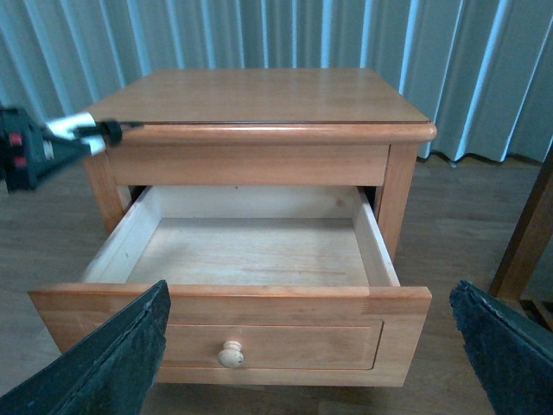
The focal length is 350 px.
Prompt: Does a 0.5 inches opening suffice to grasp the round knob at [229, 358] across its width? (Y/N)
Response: N.

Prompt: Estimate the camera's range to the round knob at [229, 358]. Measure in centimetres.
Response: 32.8 centimetres.

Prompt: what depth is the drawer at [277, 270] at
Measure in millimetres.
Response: 490 millimetres.

